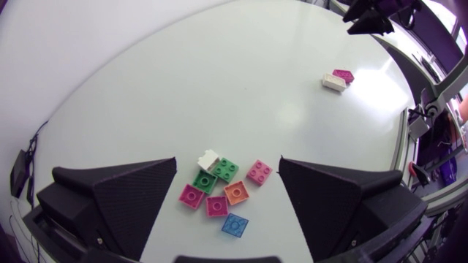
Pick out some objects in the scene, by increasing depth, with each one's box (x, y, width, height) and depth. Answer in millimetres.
- blue toy brick: [222, 213, 27, 24], 212 mm
- pink toy brick: [206, 196, 23, 21], 232 mm
- pink toy brick: [178, 184, 27, 25], 243 mm
- orange toy brick: [224, 181, 25, 24], 243 mm
- pink toy brick: [247, 160, 25, 26], 255 mm
- green toy brick: [192, 170, 25, 24], 257 mm
- white toy brick: [197, 149, 22, 23], 259 mm
- green toy brick: [212, 158, 26, 25], 260 mm
- white toy brick: [322, 74, 25, 18], 348 mm
- pink toy brick: [333, 69, 21, 14], 359 mm

